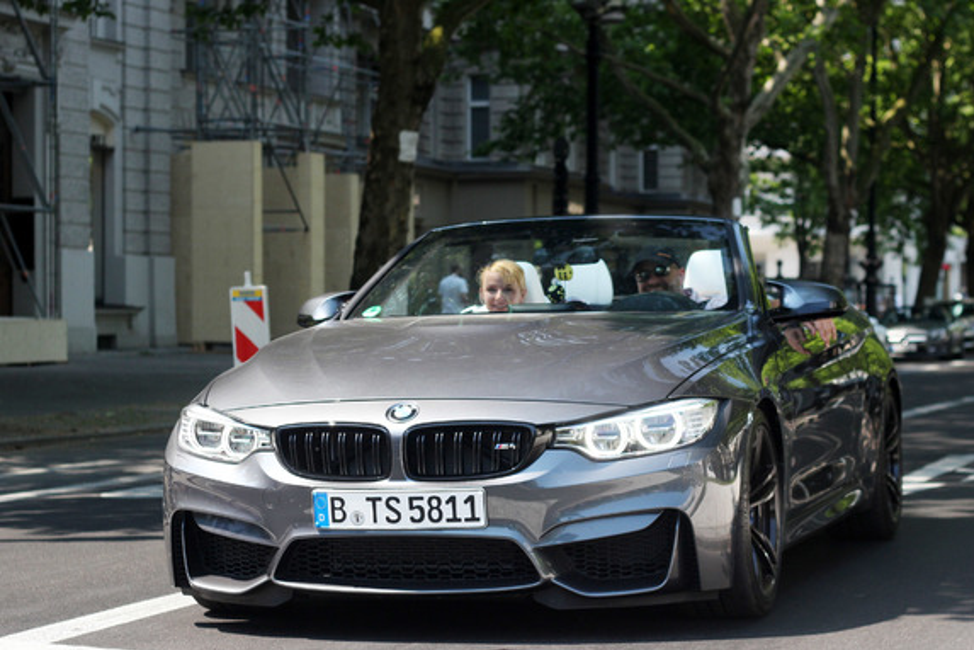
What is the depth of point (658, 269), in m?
7.770
